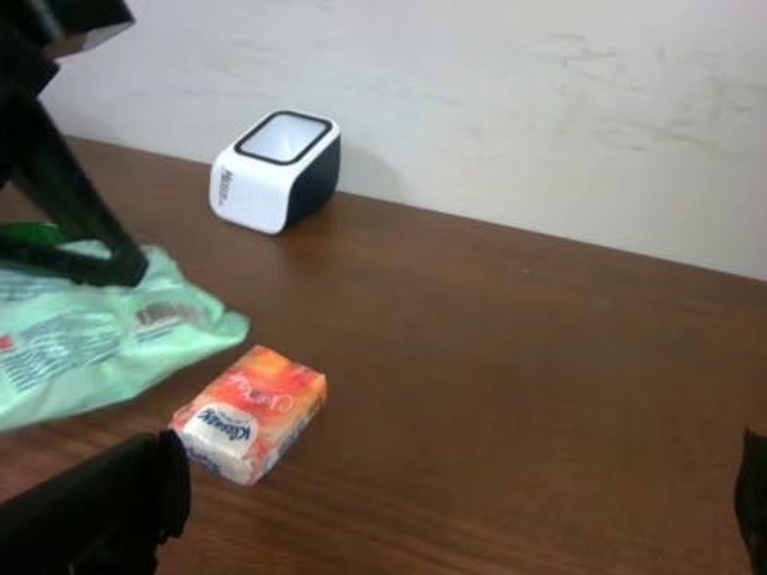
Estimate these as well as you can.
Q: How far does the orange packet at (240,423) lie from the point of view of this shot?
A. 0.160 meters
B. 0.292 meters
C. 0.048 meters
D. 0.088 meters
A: B
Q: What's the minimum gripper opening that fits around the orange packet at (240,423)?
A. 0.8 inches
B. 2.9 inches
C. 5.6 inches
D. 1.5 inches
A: B
